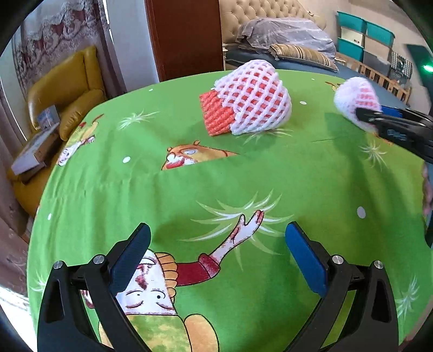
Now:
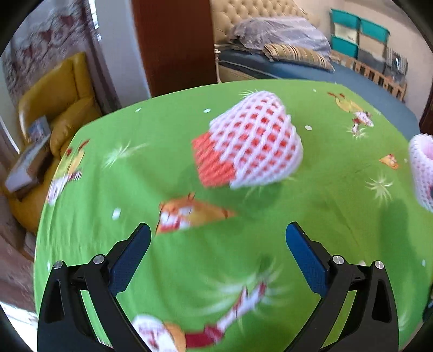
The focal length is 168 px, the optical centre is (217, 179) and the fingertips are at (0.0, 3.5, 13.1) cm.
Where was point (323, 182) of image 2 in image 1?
[316, 139]
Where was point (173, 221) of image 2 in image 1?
[179, 159]
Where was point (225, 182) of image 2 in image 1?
[227, 124]
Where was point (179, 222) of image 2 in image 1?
[184, 160]
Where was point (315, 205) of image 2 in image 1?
[308, 154]
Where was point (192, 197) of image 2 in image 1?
[197, 143]
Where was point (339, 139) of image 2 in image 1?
[332, 113]
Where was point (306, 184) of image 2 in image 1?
[299, 138]
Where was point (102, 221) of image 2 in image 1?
[111, 168]
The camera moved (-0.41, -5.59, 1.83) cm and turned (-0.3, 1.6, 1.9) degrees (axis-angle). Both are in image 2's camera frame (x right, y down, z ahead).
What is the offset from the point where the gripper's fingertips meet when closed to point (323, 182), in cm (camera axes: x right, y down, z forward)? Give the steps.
In image 1: (316, 139)
Lens distortion: too large to triangulate
Estimated depth ≈ 15.4 cm
Right of the camera ≈ 11.3 cm
Down from the camera ≈ 0.3 cm
From the fingertips = (right, down, depth) − fingertips = (11.3, 0.3, 15.4) − (0.0, 3.5, 13.1) = (11.3, -3.2, 2.3) cm
Between the fingers? no
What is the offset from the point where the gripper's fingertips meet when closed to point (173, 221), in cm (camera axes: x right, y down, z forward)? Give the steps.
In image 1: (179, 159)
Lens distortion: small
Corrected for the turn = (179, 159) rotated by (0.3, -1.6, -1.9) degrees = (173, 159)
Parallax in y = 159 − 221 = -62 px
Pixels from centre = 159 − 179 = -20 px
Depth = (focal length × move down − pixels from centre × move ahead) ÷ parallax = (168 × (-5.59) − (-20) × 1.83) ÷ (-62) = (-939.12 − (-36.6)) ÷ (-62) = -902.52 ÷ (-62) = 14.6 cm
Right of the camera ≈ -4.0 cm
Down from the camera ≈ 3.9 cm
From the fingertips = (right, down, depth) − fingertips = (-4.0, 3.9, 14.6) − (0.0, 3.5, 13.1) = (-4.0, 0.4, 1.5) cm
Between the fingers? maybe
